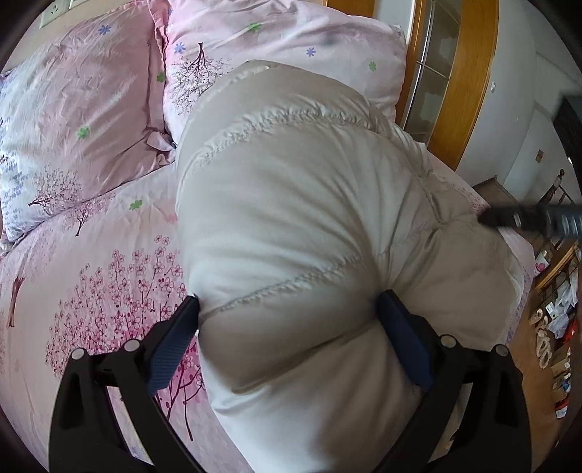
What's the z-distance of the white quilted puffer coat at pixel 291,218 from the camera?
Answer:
Looks like 3.8 in.
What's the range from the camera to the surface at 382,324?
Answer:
Depth: 4.0 in.
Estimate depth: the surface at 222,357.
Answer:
3.5 in, roughly.
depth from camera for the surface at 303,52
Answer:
11.2 in, roughly.
